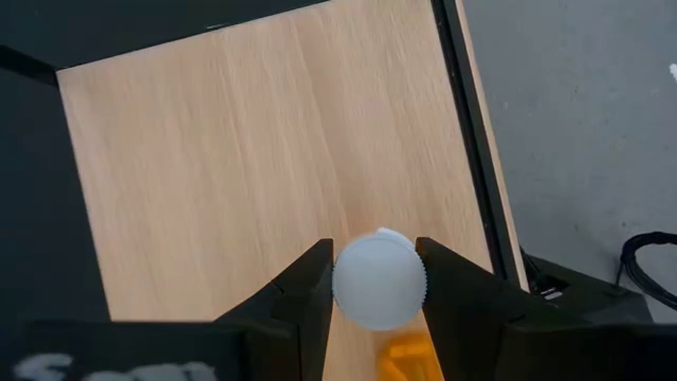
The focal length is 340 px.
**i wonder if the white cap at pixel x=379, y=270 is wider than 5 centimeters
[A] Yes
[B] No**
[B]

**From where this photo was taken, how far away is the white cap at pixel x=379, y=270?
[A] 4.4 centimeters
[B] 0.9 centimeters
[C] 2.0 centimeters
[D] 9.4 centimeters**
[D]

